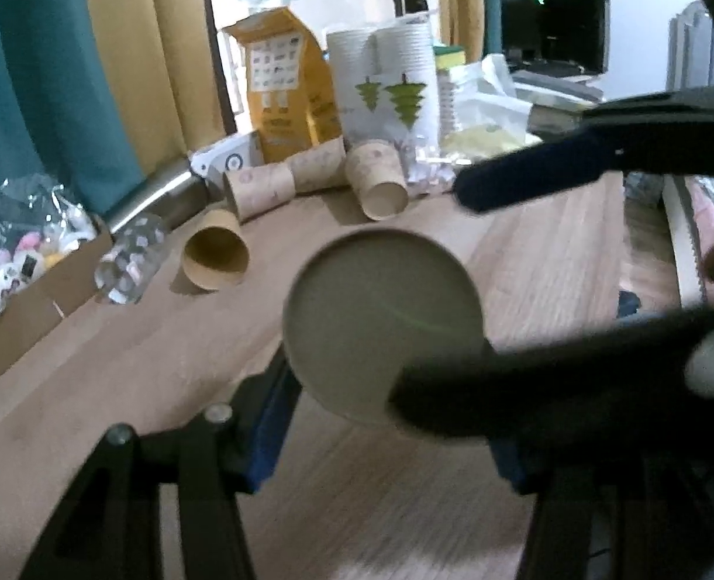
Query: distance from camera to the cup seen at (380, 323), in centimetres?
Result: Its depth is about 9.3 cm.
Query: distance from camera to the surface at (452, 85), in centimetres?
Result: Its depth is about 43.1 cm.
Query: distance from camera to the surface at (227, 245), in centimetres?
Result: Its depth is about 37.1 cm.
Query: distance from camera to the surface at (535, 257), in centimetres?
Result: Its depth is about 31.9 cm.
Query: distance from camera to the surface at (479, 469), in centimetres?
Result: Its depth is about 18.6 cm.
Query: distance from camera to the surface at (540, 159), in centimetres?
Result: Its depth is about 10.3 cm.
